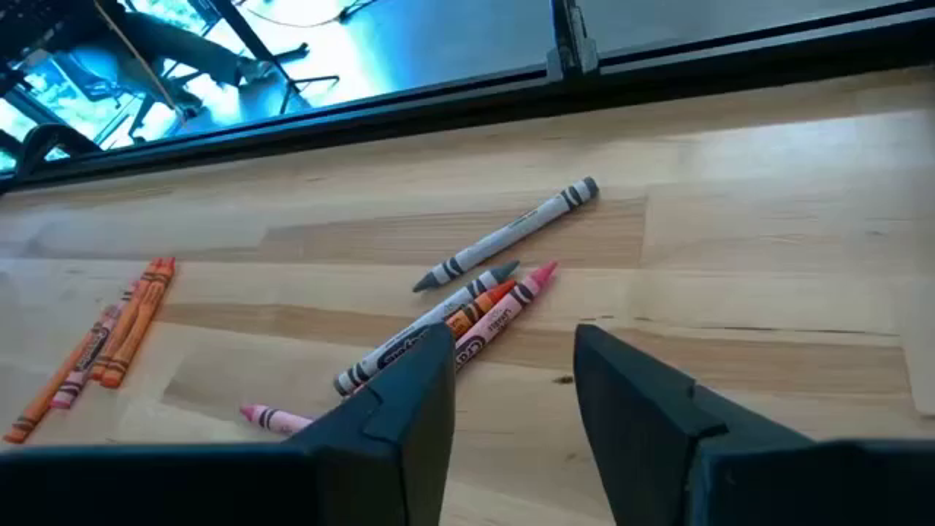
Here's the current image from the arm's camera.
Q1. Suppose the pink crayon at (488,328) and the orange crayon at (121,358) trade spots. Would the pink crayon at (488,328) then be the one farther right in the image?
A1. no

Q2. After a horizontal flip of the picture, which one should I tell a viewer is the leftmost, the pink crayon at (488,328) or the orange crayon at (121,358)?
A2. the pink crayon

